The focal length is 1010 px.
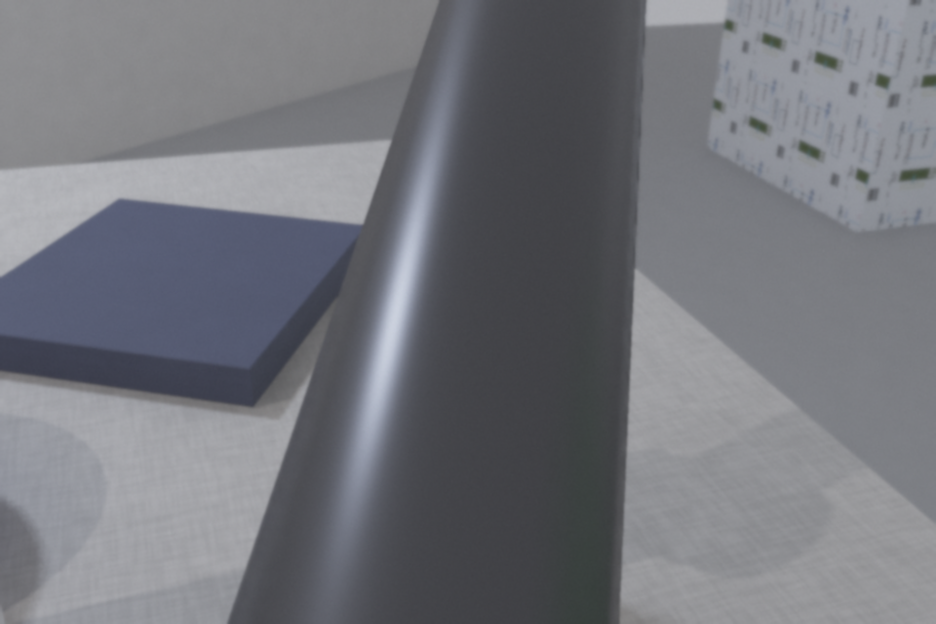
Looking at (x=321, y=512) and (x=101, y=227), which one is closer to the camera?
(x=321, y=512)

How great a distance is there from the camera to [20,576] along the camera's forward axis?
0.445m

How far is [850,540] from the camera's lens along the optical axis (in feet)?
1.585

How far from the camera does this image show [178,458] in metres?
0.527

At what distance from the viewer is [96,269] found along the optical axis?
0.669m

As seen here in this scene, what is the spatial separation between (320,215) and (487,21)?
0.653m

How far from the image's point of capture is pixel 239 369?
0.562 meters

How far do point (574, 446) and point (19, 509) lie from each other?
0.432 m

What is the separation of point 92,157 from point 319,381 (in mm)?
3271

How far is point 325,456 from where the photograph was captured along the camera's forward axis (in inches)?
4.95

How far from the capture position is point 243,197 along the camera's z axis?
0.869 metres

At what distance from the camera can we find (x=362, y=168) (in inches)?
37.21

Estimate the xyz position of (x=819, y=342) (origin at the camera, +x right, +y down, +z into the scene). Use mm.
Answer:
(769, 67, 2208)

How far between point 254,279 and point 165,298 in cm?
5.9

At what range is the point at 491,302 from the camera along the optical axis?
139 millimetres

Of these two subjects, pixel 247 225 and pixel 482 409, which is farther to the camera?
pixel 247 225

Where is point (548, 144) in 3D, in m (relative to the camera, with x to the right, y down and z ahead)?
(0.013, -0.028, 0.167)

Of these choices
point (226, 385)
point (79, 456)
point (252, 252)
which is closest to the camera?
point (79, 456)

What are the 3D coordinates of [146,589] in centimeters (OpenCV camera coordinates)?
(-14.0, 12.1, 44.1)

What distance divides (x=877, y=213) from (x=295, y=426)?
288.9 centimetres

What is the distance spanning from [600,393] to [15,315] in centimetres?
55.1

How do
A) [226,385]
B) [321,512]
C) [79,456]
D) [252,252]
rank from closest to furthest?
[321,512] < [79,456] < [226,385] < [252,252]

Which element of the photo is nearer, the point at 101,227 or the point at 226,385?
the point at 226,385
